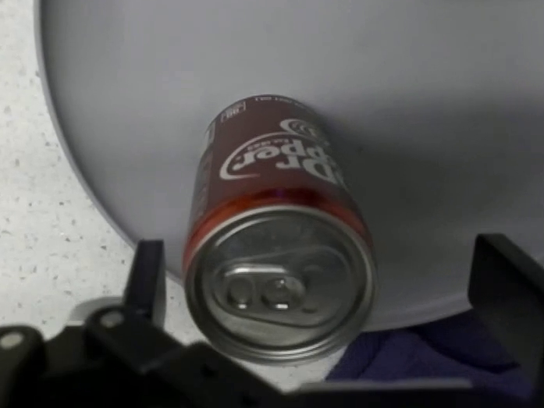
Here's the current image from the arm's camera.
Query: The round grey plate or the can, farther from camera?
(a) the round grey plate
(b) the can
Result: (a)
Query: In this image, is the can narrower than 20 mm?
(a) Yes
(b) No
Result: (b)
Query: So how far is the round grey plate at (x=485, y=43) from the can at (x=277, y=257)?
(a) 234 mm
(b) 146 mm
(c) 608 mm
(d) 378 mm
Result: (b)
